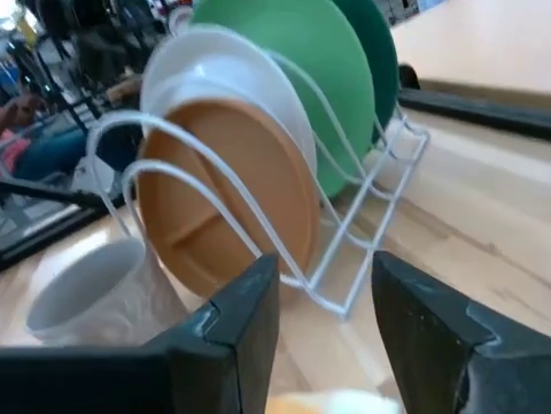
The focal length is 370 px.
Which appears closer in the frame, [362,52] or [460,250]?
[460,250]

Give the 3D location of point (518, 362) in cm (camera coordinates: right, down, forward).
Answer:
(3.2, 2.1, 4.7)

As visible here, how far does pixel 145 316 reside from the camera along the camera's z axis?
11.66 inches

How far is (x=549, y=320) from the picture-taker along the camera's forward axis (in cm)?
21.4

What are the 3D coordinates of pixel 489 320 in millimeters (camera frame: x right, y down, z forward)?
(37, 20, 62)

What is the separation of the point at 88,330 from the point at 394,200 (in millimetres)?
290

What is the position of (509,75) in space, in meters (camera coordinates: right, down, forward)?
(0.330, -0.185, 0.504)

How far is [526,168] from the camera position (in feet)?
1.083

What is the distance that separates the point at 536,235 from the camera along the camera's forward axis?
267 millimetres

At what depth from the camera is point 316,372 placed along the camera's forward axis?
0.255m

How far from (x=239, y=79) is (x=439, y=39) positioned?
2.134 feet

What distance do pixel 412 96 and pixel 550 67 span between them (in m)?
0.180

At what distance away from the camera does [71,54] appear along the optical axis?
0.514 m

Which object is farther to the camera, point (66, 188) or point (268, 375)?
point (66, 188)

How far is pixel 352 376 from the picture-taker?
0.241 meters

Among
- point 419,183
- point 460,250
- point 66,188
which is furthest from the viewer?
point 66,188

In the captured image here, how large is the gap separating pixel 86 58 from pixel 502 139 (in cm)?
52.7

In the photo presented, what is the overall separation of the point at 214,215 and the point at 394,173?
0.699ft

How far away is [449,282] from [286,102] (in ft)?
0.624

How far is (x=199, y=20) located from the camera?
0.404m

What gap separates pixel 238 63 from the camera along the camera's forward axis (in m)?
0.326

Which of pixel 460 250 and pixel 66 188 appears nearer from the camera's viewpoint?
pixel 460 250

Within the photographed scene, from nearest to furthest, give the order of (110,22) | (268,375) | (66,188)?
1. (268,375)
2. (110,22)
3. (66,188)
